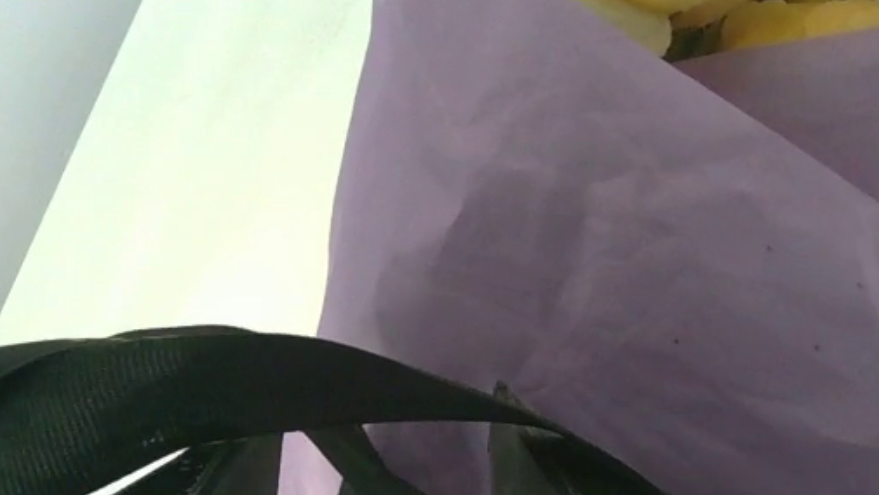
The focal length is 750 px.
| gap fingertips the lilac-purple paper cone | 7.4 cm. |
